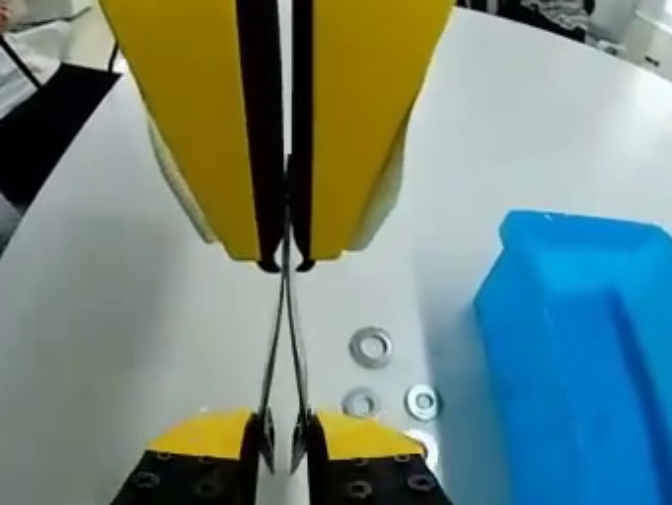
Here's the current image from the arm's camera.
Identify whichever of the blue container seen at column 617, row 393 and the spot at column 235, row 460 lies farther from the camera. blue container seen at column 617, row 393
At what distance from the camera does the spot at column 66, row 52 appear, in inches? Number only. 30.7
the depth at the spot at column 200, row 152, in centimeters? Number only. 4.5
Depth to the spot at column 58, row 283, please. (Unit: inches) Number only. 6.6
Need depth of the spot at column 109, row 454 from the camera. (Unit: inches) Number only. 4.9
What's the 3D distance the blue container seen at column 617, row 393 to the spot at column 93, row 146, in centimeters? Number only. 34.4
